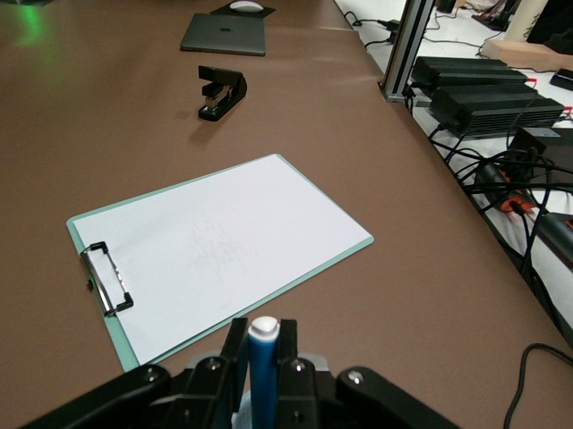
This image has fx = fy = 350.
What is the depth value of the blue marker @ (263, 374)?
(A) 54.7 cm
(B) 28.8 cm
(C) 15.2 cm
(C) 15.2 cm
Distance from the surface at (220, 155) to the blue marker @ (263, 374)?
(A) 89.0 cm
(B) 43.5 cm
(B) 43.5 cm
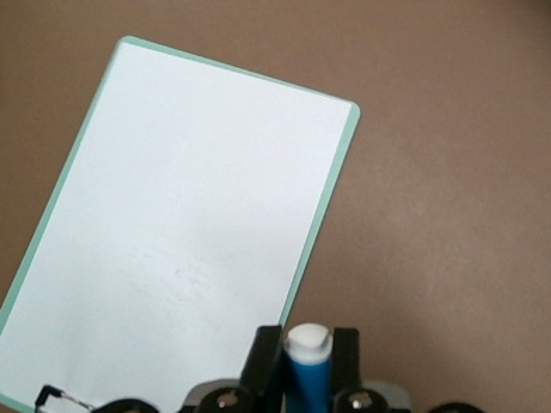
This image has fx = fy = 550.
What is the depth value of the surface at (93, 266)?
(A) 45.6 cm
(B) 21.8 cm
(A) 45.6 cm
Distance from the surface at (489, 55) to the surface at (203, 246)?
(A) 26.9 cm
(B) 15.7 cm
(A) 26.9 cm
